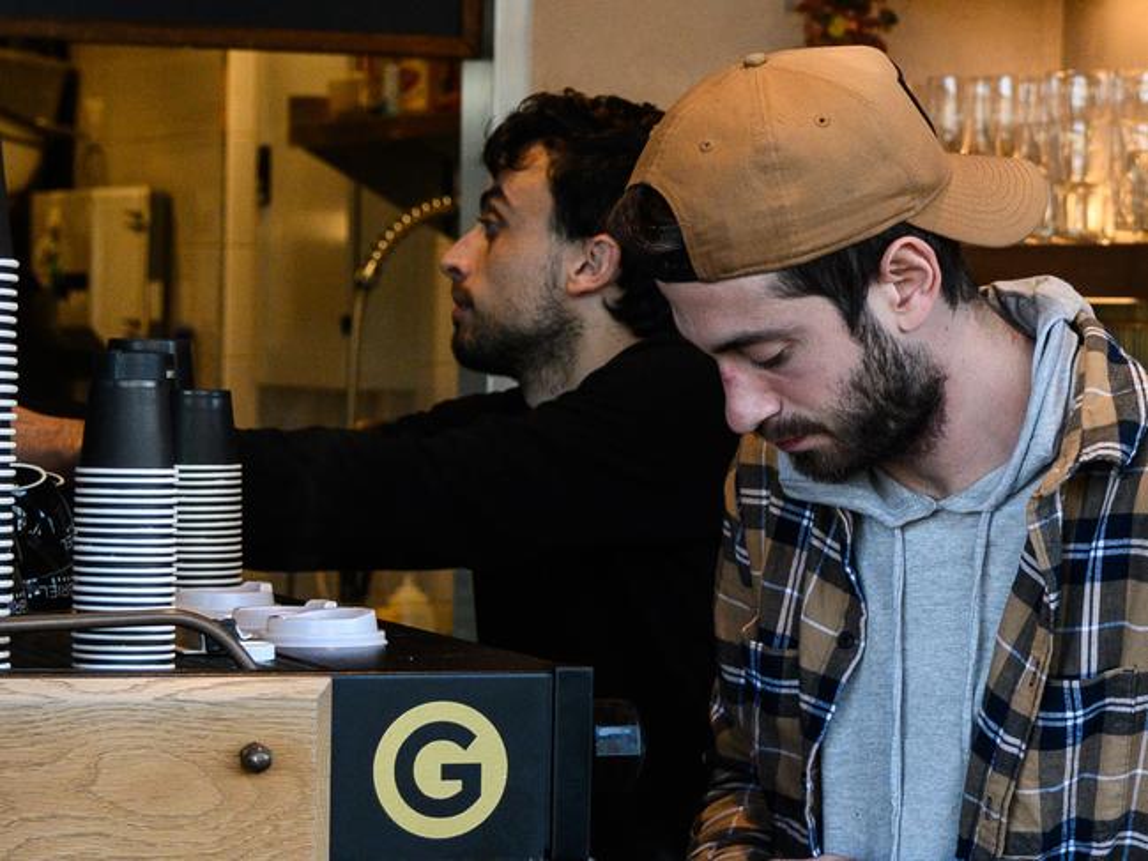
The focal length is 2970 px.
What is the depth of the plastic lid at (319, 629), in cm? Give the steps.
Opposite edges: (265, 632), (384, 632)
Real span: about 9.3 cm
Span in pixels = 384 - 265 = 119 px
Distance = focal length * real span / span in pixels = 2970 * 9.3 / 119 = 232.1 cm
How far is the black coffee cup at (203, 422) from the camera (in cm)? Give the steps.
Opposite edges: (206, 389), (206, 465)
Real span: about 6.9 cm
Span in pixels = 465 - 389 = 76 px
Distance = focal length * real span / span in pixels = 2970 * 6.9 / 76 = 269.6 cm
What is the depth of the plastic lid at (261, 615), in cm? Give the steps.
Opposite edges: (232, 617), (336, 606)
Real span: about 8.6 cm
Span in pixels = sqrt((336 - 232)^2 + (617 - 606)^2) = 105 px
Distance = focal length * real span / span in pixels = 2970 * 8.6 / 105 = 243.3 cm
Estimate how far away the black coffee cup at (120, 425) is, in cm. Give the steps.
Opposite edges: (84, 428), (172, 428)
Real span: about 6.6 cm
Span in pixels = 172 - 84 = 88 px
Distance = focal length * real span / span in pixels = 2970 * 6.6 / 88 = 222.8 cm
